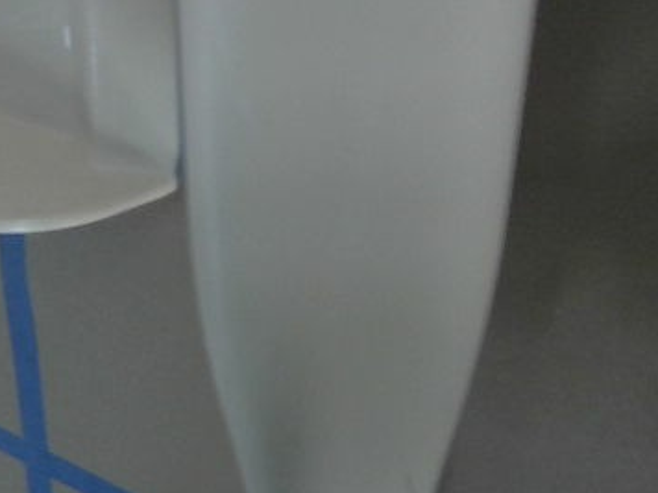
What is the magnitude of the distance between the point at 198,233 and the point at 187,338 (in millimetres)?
95

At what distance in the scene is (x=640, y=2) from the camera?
0.420ft

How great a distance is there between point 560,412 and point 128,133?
0.104 metres

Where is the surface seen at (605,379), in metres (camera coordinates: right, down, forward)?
(0.049, 0.024, 0.161)

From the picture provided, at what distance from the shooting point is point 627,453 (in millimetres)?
167

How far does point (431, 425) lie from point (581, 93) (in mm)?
58

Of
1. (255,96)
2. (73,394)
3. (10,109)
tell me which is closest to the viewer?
(255,96)

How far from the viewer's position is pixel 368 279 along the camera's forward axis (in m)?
0.107

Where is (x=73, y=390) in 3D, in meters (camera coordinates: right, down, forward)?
(-0.071, 0.040, 0.236)

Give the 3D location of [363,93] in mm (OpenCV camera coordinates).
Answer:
(4, -18, 98)

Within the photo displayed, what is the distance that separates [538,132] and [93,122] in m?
0.098

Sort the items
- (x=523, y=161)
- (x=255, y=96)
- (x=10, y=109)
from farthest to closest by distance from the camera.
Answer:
1. (x=10, y=109)
2. (x=523, y=161)
3. (x=255, y=96)

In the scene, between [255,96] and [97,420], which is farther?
[97,420]

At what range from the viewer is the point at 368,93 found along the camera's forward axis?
98 millimetres

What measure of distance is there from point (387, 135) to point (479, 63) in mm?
14

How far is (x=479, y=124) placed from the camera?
0.105 meters

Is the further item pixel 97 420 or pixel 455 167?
pixel 97 420

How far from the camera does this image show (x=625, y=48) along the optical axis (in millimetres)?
132

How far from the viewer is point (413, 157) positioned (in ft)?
0.337

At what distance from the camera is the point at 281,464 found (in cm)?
11.8

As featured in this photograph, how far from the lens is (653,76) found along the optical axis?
13.2 centimetres

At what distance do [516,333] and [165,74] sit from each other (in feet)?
0.281

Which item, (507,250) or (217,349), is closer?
(217,349)
